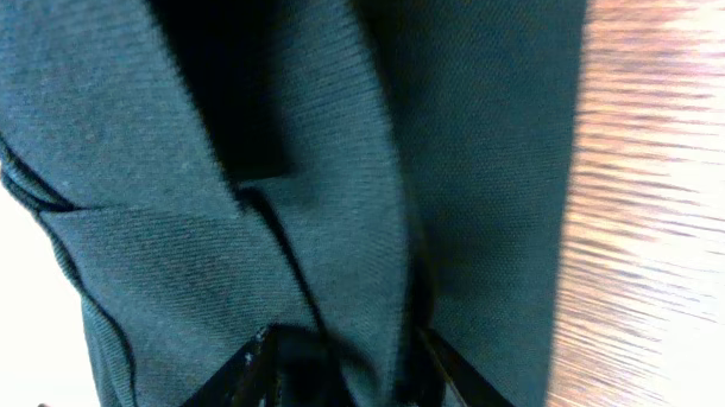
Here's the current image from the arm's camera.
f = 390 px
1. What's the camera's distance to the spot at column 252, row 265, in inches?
around 3.9 inches
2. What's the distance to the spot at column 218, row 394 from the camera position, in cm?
around 6.0 centimeters
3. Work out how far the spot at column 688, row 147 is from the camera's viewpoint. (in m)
around 0.094 meters
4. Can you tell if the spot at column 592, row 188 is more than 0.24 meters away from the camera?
nope
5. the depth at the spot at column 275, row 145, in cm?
around 9.7 centimeters
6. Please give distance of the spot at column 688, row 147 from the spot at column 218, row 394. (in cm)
around 11.6 centimeters
